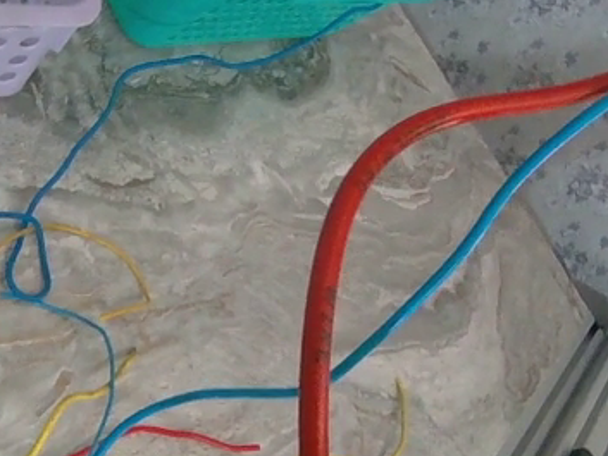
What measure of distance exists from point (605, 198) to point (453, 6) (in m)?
0.244

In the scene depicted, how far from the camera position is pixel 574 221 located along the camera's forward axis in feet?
2.257

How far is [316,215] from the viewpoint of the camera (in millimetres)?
446

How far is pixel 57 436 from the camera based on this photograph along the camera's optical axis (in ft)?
0.940

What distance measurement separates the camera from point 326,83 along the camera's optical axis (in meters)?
0.514

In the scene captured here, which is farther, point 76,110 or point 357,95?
point 357,95

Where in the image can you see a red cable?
(333, 262)

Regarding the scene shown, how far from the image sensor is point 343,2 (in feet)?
1.254

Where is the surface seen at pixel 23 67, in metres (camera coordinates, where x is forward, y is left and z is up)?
(0.310, 0.129, 0.073)

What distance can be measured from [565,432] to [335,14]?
362mm

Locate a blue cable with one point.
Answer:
[496, 210]

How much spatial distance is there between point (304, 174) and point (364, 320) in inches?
4.14

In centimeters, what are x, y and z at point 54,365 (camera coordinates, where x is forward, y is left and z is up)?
(29.9, 11.1, -6.2)

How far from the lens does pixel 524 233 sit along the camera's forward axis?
61.1cm

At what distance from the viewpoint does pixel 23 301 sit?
30.1 cm

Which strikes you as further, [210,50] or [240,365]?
[210,50]

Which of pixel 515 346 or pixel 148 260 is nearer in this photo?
pixel 148 260

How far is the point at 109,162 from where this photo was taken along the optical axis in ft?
1.185

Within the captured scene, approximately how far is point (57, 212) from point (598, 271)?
0.557 meters
